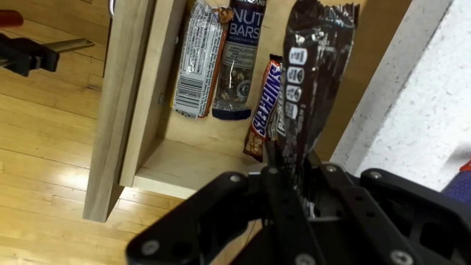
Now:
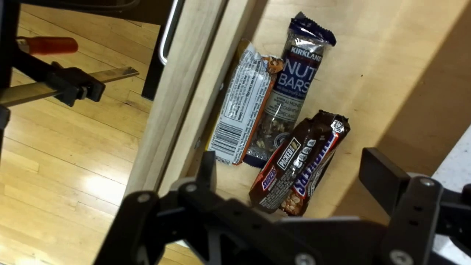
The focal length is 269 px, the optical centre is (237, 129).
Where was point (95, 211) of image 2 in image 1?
[73, 202]
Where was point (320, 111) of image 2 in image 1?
[271, 55]
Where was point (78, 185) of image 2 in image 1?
[50, 178]
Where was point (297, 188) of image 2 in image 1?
[258, 130]
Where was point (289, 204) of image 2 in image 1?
[253, 147]
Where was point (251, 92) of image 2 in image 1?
[206, 43]
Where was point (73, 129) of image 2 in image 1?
[34, 120]
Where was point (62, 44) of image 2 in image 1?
[5, 16]
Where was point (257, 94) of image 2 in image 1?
[212, 44]
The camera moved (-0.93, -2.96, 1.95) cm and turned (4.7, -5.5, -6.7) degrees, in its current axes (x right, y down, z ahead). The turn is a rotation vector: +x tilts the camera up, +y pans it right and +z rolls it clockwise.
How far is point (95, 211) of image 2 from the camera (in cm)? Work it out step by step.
Same point in image 1: (73, 202)
Lens distortion: small
Without the rotation = (73, 202) rotated by (-4.7, 5.5, 6.7) degrees = (95, 204)
Shift in y = 204 - 211 = -7 px, too small to triangulate
Depth ≈ 121.0 cm
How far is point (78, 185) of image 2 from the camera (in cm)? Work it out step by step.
Same point in image 1: (50, 178)
Lens distortion: small
Without the rotation = (50, 178) rotated by (-4.7, 5.5, 6.7) degrees = (78, 178)
Shift in y = 178 - 185 = -7 px, too small to triangulate
Depth ≈ 117.2 cm
